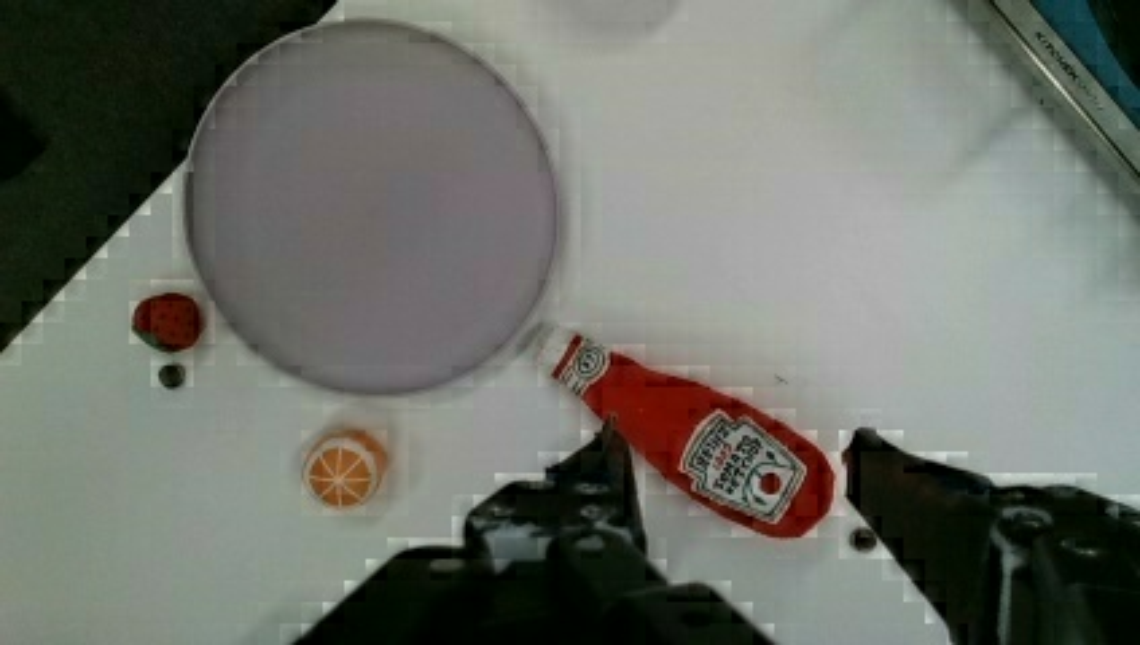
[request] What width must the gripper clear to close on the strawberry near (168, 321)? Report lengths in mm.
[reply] 43 mm or so.
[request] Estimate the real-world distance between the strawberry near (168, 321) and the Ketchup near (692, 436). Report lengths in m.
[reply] Roughly 0.347 m.
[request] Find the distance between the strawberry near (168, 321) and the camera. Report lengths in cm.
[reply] Somewhere near 54.4 cm.
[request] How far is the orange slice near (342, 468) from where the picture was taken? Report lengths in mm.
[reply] About 535 mm.
